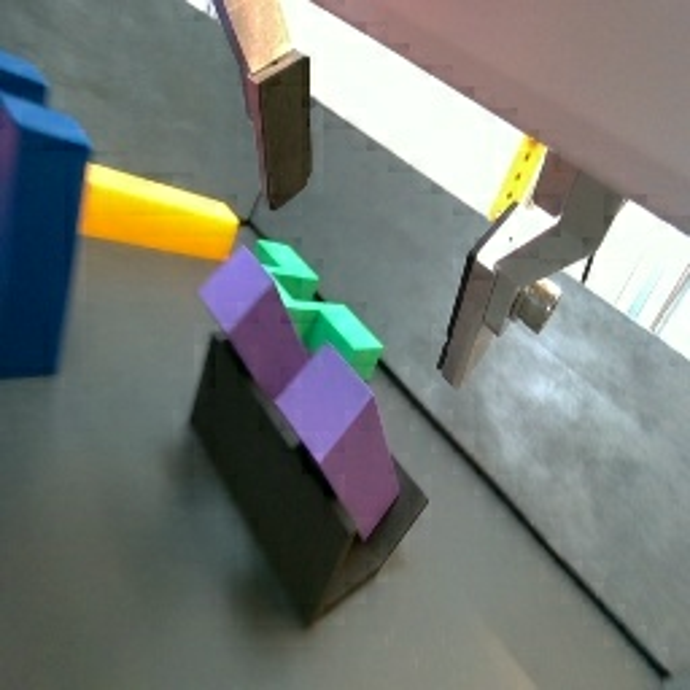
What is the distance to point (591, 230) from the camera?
0.086 m

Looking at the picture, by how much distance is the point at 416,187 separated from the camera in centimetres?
54.4

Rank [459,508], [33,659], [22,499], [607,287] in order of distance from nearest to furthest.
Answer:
1. [33,659]
2. [22,499]
3. [459,508]
4. [607,287]

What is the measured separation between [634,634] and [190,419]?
0.339 m

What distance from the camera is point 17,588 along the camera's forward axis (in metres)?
0.154

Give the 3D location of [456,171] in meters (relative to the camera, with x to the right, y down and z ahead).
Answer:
(0.182, -0.201, 0.638)

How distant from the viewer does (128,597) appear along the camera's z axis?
0.557ft

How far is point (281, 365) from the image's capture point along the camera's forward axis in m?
0.238

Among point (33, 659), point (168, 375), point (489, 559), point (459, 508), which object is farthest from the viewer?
point (459, 508)

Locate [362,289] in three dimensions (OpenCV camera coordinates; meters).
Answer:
(0.030, -0.051, 0.494)

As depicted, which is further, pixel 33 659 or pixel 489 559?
pixel 489 559

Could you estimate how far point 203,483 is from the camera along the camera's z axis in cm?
23.0

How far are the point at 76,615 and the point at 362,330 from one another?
0.295 metres

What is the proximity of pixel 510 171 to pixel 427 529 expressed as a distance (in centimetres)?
38.9

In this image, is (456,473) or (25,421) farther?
(456,473)

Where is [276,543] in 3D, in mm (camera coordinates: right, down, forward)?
(-30, 73, 209)

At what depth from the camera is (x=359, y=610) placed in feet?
0.719

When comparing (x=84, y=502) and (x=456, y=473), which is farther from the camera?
(x=456, y=473)

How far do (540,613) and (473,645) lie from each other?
7.9cm

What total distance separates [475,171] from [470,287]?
56.4cm

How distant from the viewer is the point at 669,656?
0.299 m

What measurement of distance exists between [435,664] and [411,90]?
62.7 cm

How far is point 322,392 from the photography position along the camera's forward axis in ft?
0.572
